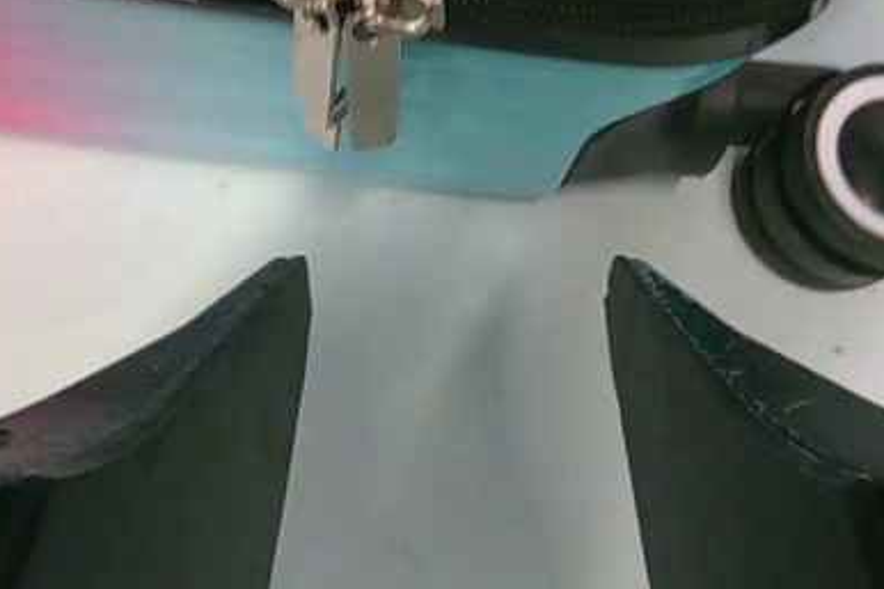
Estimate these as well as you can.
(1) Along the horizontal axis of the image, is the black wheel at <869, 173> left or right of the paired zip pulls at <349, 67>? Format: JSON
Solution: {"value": "right"}
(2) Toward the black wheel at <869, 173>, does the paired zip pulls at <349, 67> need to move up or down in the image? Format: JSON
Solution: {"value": "down"}
